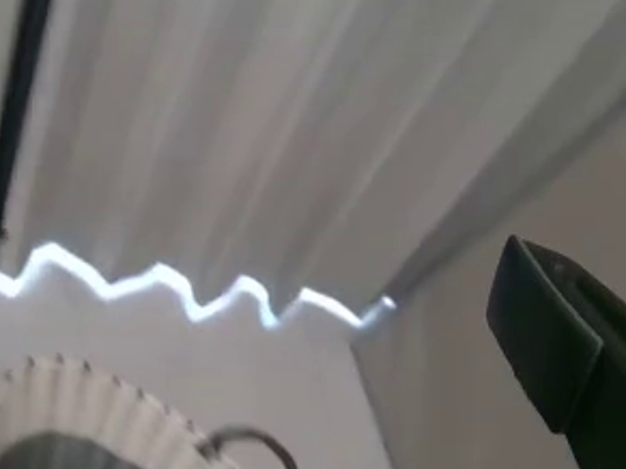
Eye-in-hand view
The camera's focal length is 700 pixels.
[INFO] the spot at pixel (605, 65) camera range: 1.37 m
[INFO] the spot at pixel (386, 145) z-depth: 1.39 m
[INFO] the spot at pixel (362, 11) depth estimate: 1.17 m
